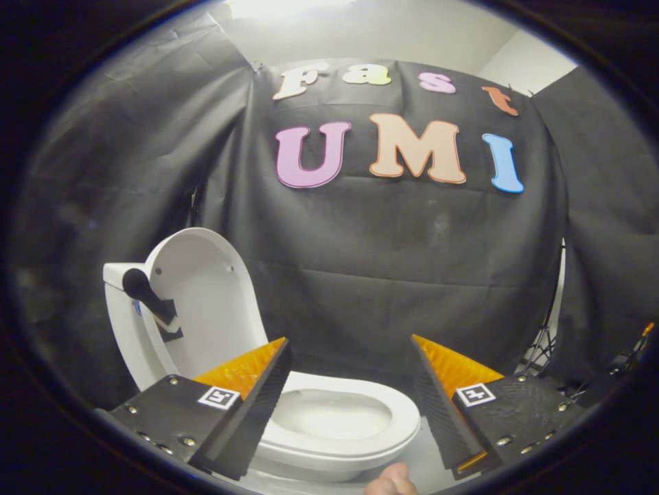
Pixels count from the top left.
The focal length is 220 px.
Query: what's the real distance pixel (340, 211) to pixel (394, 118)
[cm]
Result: 49.6 centimetres
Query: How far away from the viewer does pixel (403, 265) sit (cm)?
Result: 70.5 centimetres
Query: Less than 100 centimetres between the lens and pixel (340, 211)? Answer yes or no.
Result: yes
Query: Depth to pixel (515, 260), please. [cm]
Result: 61.0 centimetres
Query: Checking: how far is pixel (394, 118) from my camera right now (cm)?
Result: 73.3 centimetres
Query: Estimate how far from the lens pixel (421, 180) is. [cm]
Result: 71.0 centimetres
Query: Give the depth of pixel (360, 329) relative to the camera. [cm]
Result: 71.7 centimetres
